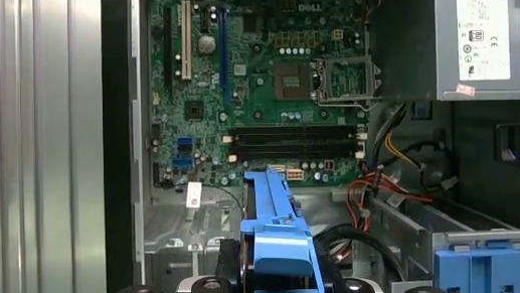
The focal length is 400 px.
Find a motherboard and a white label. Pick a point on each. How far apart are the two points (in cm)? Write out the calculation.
Motherboard: pixel (265, 82), depth ~ 45.2 cm
White label: pixel (482, 3), depth ~ 31.7 cm
Gap across the image ~ 17.8 cm
Depth gap = 45.2 - 31.7 = 13.5 cm
Straight-line distance = sqrt(gap across the image**2 + depth gap**2) = sqrt(17.8**2 + 13.5**2) = 22.3 cm
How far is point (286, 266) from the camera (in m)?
0.115
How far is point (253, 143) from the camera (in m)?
0.447
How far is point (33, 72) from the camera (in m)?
0.457
